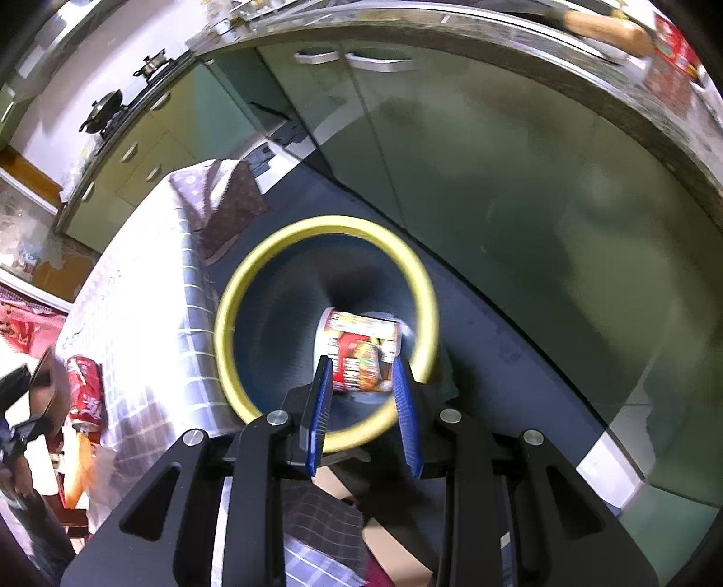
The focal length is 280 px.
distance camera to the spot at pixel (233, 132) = 136 cm.
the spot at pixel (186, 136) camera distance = 117 cm.
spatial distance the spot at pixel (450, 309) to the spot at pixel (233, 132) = 157 cm.
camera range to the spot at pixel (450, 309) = 87 cm.
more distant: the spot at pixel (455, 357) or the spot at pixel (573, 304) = The spot at pixel (455, 357).
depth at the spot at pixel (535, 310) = 55 cm.
